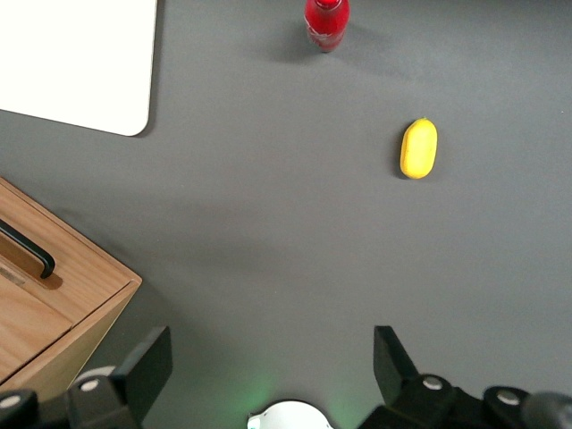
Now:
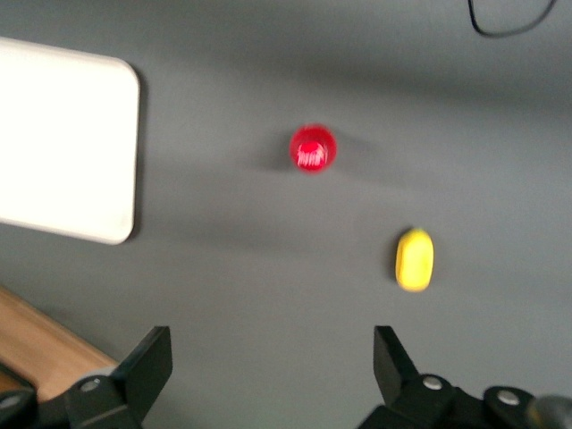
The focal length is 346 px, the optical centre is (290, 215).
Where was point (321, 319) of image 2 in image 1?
[327, 217]
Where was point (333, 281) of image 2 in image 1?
[340, 177]
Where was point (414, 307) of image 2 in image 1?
[416, 203]
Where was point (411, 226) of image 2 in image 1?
[416, 117]
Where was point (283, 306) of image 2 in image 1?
[291, 203]
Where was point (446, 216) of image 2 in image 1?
[449, 110]
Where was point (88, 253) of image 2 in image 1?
[102, 149]
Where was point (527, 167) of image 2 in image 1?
[527, 60]
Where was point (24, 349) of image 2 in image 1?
[39, 238]
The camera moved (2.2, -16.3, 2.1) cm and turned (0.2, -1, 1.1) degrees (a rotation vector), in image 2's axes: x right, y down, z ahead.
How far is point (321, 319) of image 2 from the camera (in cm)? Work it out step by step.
In image 1: (327, 217)
Lens distortion: small
With the camera's turn undone = (327, 217) rotated by (-0.2, 1, -1.1) degrees = (333, 217)
Parallax in y = 217 - 319 = -102 px
Pixels from centre = 217 - 215 = 2 px
Depth = (focal length × move down - pixels from centre × move ahead) / parallax = (346 × (-16.3) - 2 × 2.1) / (-102) = (-5639.8 - 4.2) / (-102) = -5644 / (-102) = 55.3 cm
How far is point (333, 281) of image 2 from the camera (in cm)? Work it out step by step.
In image 1: (340, 177)
Lens distortion: small
With the camera's turn undone = (340, 177) rotated by (-0.2, 1, -1.1) degrees = (345, 177)
Parallax in y = 177 - 281 = -104 px
Pixels from centre = 177 - 215 = -38 px
Depth = (focal length × move down - pixels from centre × move ahead) / parallax = (346 × (-16.3) - (-38) × 2.1) / (-104) = (-5639.8 - (-79.8)) / (-104) = -5560 / (-104) = 53.5 cm
